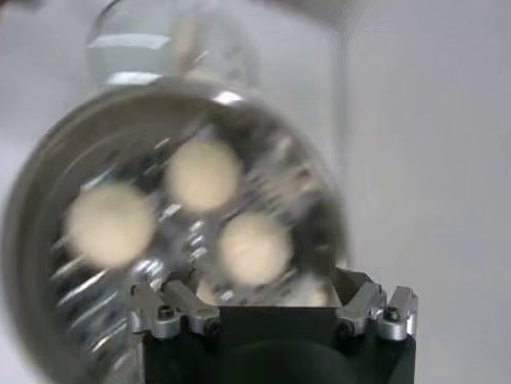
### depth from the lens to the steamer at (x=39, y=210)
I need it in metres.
0.299

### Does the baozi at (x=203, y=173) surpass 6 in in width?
No

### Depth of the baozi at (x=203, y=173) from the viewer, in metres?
0.359

